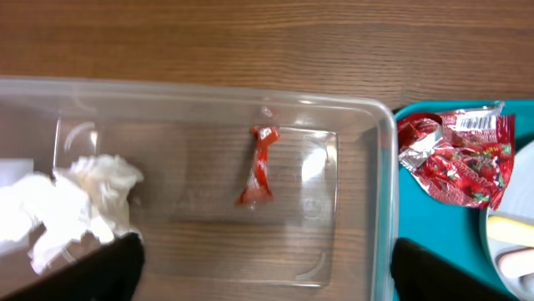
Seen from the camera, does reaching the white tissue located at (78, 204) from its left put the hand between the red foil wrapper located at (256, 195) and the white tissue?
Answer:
no
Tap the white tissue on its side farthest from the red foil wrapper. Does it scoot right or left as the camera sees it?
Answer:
right
